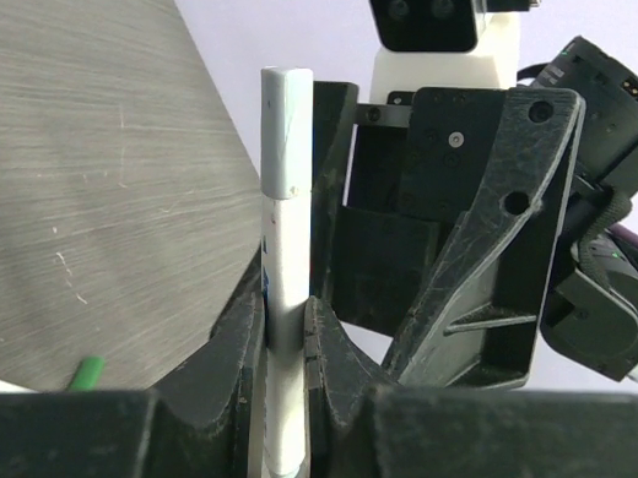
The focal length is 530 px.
Quick check: how far is the spot at (x=306, y=232) from the spot at (x=475, y=373)?
Options: 91 millimeters | 53 millimeters
91 millimeters

Tell me how far into the scene the spot at (x=158, y=357) sits, measured from the camera.
Options: 383 millimeters | 1203 millimeters | 679 millimeters
383 millimeters

Which sits closer to the camera, the spot at (x=461, y=414) or the spot at (x=475, y=373), in this frame?
Options: the spot at (x=461, y=414) | the spot at (x=475, y=373)
the spot at (x=461, y=414)

Guess how far the spot at (x=472, y=310) is from the lens.
Options: 379 millimeters | 174 millimeters | 827 millimeters
174 millimeters

